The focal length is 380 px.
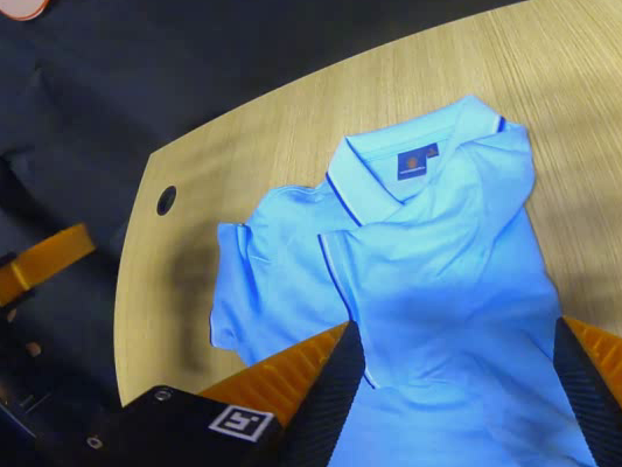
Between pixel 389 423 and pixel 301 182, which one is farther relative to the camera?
pixel 301 182

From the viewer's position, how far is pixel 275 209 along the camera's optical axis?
39.6cm

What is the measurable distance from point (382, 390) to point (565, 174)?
232 millimetres

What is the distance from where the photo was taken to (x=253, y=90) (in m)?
0.522

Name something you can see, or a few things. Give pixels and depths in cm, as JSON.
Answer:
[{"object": "light blue polo shirt", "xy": [446, 266], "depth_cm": 25.4}]

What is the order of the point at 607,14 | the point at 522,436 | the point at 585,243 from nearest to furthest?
the point at 522,436 → the point at 585,243 → the point at 607,14

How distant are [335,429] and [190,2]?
0.454 metres

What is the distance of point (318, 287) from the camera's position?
1.081 feet

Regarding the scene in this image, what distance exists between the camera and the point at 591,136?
0.723ft

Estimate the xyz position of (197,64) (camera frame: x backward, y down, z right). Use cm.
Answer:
(-45.3, -24.2, -17.5)

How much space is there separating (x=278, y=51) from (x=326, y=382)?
455mm

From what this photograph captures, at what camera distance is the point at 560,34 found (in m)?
0.265

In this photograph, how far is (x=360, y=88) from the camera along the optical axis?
41.2cm

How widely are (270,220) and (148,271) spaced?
11.49 inches

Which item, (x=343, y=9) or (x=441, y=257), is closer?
(x=441, y=257)

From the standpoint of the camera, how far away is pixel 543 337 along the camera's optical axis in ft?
0.646

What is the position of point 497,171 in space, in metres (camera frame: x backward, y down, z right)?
(-0.237, -0.049, 0.131)

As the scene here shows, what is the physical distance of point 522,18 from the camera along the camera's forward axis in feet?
0.994
